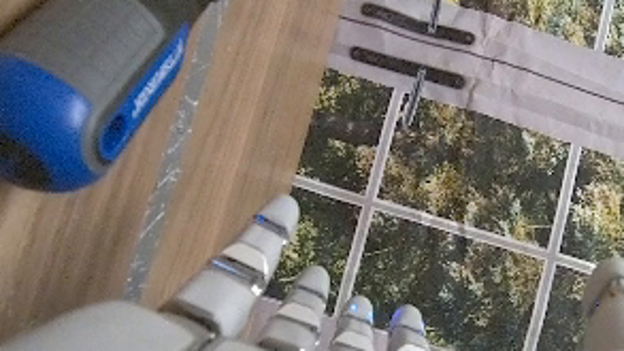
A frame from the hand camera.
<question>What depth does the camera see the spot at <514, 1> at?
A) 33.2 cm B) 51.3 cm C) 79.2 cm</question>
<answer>B</answer>
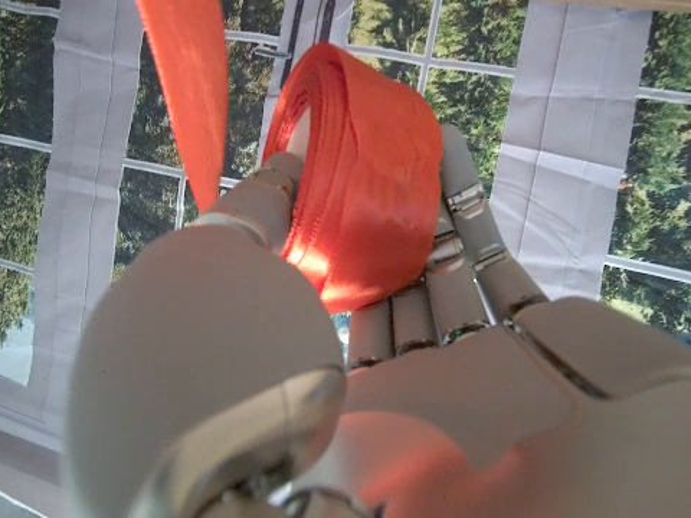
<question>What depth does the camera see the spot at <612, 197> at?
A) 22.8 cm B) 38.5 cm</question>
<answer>B</answer>
